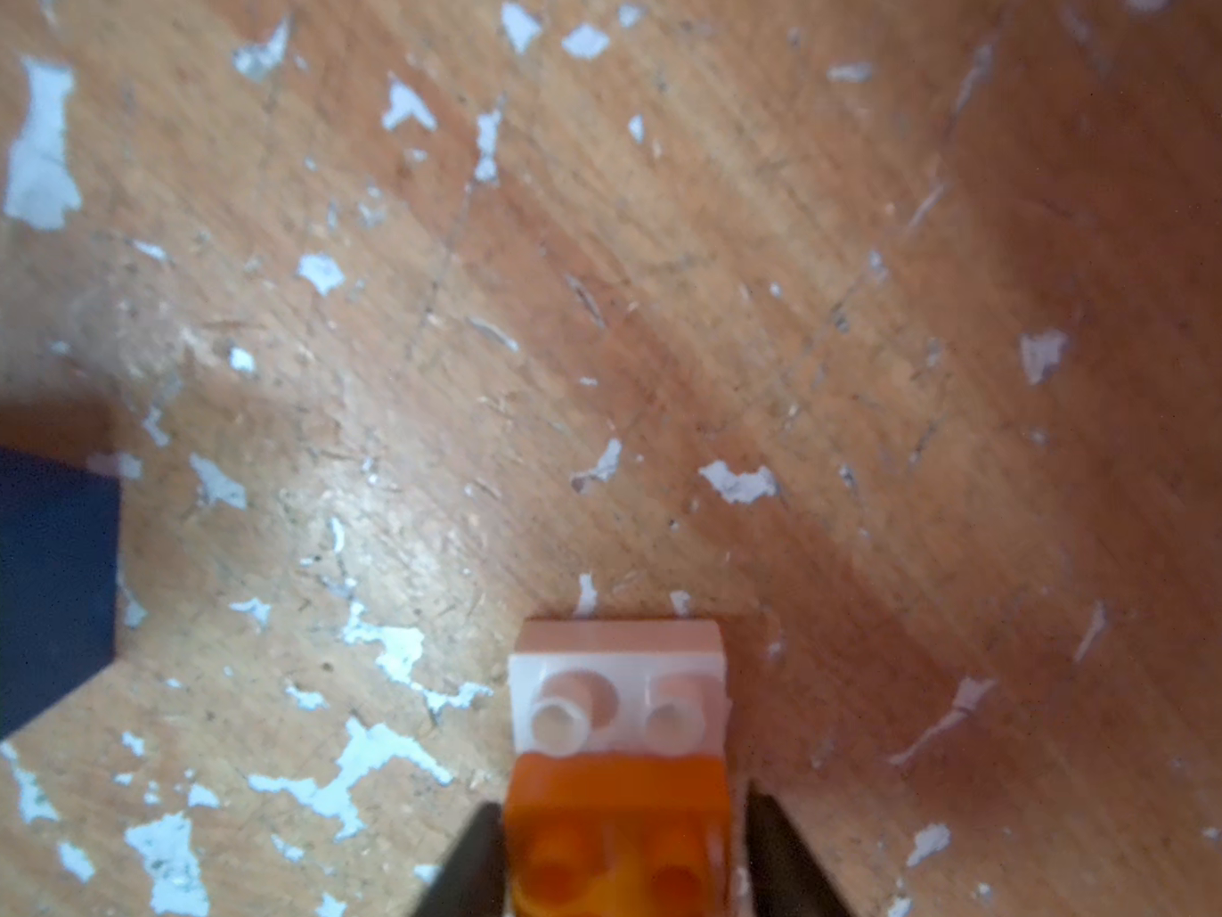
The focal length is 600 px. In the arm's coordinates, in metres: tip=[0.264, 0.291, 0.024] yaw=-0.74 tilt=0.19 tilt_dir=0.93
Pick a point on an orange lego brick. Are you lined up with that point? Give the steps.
Orange lego brick: at (623, 904)
Where the gripper would land: (630, 831)
Offset right in the image ≈ 0.000 m
Offset up in the image ≈ 0.000 m
Image right, in the arm's axes = (cos(yaw), sin(yaw)) = (cos(-0.74), sin(-0.74)) = (0.738, -0.674)
Image up, in the arm's axes = (-sin(yaw), cos(yaw)) = (0.674, 0.738)
Move = offset right × image right + offset up × image up = 0.000 × (0.738, -0.674) + 0.000 × (0.674, 0.738) = (0.000, 0.000) m
Target = tip + move = (0.264, 0.291) + (0.000, 0.000) = (0.264, 0.291) m
Length of the move = √(0.000² + 0.000²) = 0.000 m
Lined up (within 0.02 m)? 0.000 < 0.02, so yes
